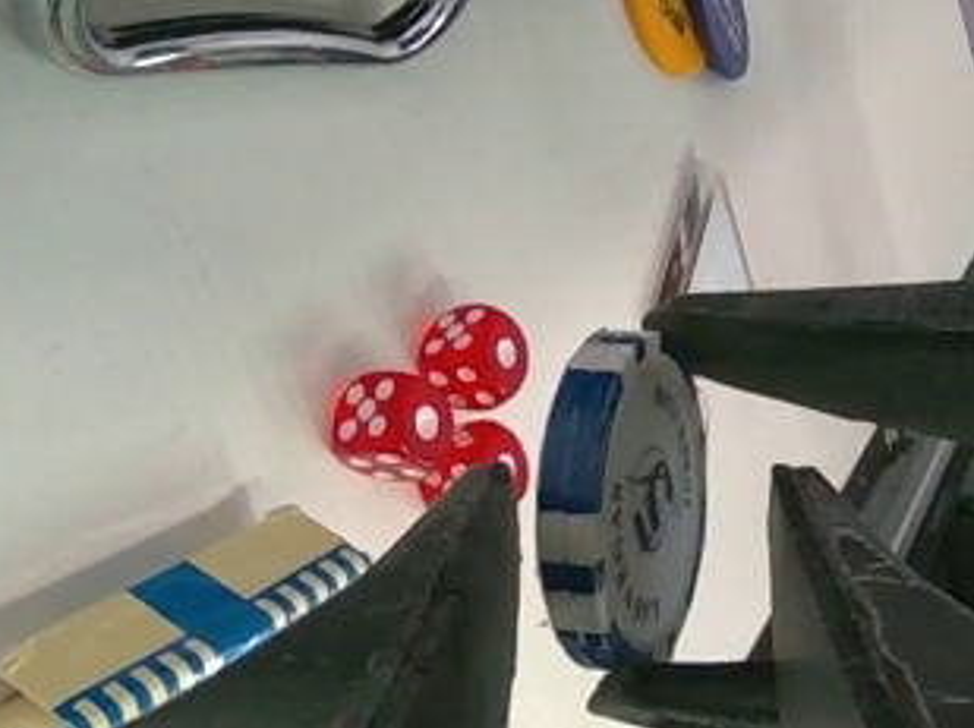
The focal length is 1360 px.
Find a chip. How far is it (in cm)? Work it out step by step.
Position in the image: (625, 427)
Edge pixels: (620, 332), (620, 663)
Apparent span = 663 - 332 = 331 px
Real span ≈ 3.6 cm
Distance = focal length * real span / apparent span = 1360 * 3.6 / 331 = 14.8 cm
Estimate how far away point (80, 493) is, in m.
0.216
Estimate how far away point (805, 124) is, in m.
0.513
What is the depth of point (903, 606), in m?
0.100
